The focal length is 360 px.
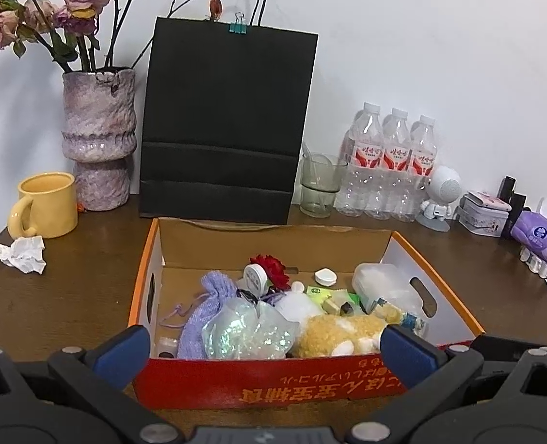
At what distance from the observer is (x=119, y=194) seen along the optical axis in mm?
598

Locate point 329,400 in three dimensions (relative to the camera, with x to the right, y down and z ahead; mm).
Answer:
(53, 164, 302)

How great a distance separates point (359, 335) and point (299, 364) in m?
0.084

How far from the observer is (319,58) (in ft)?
2.062

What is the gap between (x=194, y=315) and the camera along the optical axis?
1.130 ft

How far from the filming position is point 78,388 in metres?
0.068

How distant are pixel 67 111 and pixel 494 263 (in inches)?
32.70

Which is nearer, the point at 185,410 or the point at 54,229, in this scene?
the point at 185,410

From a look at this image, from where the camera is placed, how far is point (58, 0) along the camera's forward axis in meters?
0.490

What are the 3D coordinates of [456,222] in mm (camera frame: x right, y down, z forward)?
(442, -1, 795)

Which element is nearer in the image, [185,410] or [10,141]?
[185,410]

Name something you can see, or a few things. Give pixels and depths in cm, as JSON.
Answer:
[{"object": "cardboard box", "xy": [281, 387], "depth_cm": 27.1}, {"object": "wooden table", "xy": [83, 282], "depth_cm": 40.7}, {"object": "plush toy", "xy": [341, 333], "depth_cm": 30.4}]

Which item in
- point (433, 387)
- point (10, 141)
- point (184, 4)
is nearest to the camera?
point (433, 387)

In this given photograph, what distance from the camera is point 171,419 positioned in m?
0.261

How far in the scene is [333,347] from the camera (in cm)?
29.5

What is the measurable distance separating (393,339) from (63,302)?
1.244 feet

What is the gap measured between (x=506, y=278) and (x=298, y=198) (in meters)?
0.448

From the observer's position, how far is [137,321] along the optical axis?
0.273 meters
